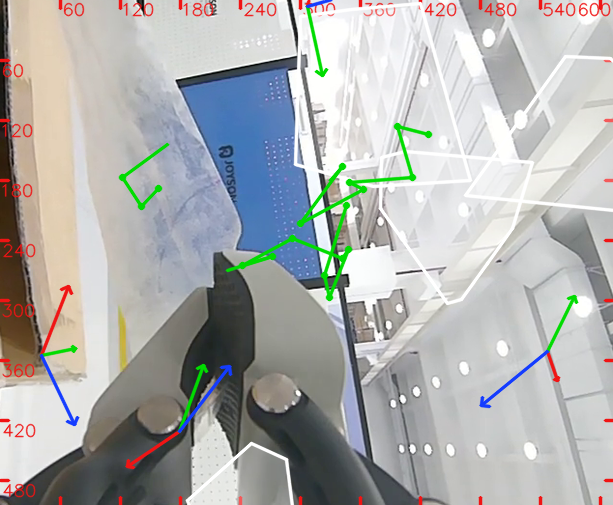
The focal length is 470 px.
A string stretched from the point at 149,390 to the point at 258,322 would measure 1.1 inches.
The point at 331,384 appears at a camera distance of 3.8 inches.
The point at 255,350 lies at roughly 3.8 inches from the camera.
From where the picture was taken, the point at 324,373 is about 3.8 inches away.
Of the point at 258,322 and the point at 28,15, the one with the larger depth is the point at 28,15.
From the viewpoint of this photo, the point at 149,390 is 3.5 inches away.
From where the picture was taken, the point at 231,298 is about 4.3 inches away.
